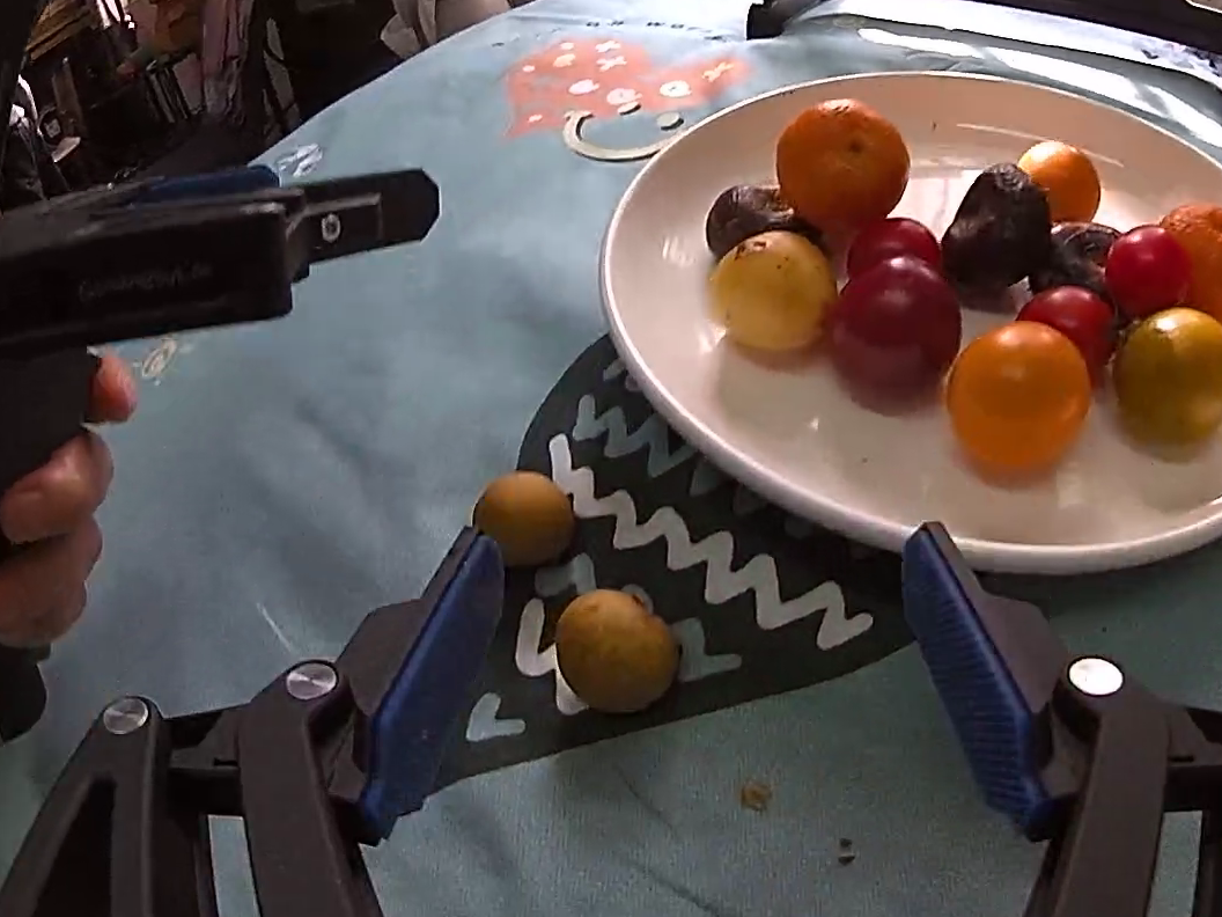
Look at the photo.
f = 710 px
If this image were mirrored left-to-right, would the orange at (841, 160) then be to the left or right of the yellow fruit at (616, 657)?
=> left
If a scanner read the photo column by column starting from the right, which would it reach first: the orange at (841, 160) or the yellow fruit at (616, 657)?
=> the orange
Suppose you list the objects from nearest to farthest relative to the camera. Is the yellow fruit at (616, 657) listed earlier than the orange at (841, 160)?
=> yes
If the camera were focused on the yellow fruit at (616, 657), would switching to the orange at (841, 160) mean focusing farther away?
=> yes
